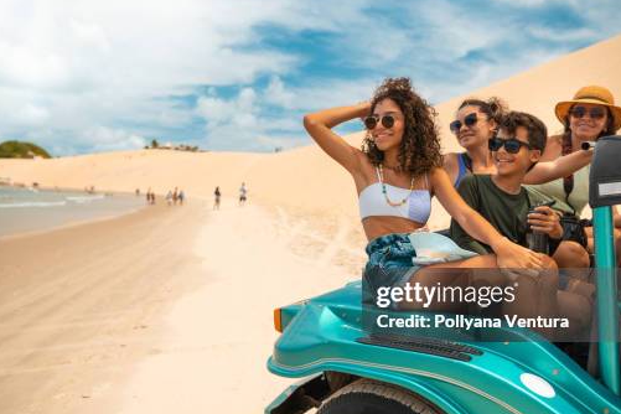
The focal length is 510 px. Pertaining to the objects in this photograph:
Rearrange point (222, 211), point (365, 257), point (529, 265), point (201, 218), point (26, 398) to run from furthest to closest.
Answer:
point (222, 211) → point (201, 218) → point (365, 257) → point (26, 398) → point (529, 265)

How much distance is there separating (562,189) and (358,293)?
1635mm

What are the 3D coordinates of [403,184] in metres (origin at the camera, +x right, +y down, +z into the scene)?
(0.49, -0.12, 2.71)

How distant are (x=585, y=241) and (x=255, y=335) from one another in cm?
412

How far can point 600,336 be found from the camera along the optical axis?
182 centimetres

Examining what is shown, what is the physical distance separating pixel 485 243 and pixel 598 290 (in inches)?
27.7

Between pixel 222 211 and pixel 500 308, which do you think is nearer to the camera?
pixel 500 308

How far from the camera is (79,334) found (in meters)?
5.95

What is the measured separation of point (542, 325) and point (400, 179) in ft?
3.32

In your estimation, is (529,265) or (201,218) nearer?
(529,265)

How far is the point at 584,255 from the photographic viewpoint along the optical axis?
251 cm

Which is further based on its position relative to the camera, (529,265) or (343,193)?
(343,193)

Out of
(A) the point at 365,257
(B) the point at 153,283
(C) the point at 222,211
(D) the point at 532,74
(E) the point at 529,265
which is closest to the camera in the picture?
(E) the point at 529,265

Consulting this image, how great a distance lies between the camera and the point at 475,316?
215cm

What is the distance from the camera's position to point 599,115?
337cm

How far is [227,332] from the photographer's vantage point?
6.01 meters

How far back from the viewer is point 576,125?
3.43 metres

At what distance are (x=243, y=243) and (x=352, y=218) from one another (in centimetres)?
866

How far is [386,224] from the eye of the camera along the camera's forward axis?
2.67 meters

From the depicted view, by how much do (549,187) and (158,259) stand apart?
9864 millimetres

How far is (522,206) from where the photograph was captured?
8.97 ft

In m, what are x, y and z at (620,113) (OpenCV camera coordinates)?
(2.05, -0.62, 3.44)

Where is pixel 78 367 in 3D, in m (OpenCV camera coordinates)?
(-2.30, 1.59, 4.90)
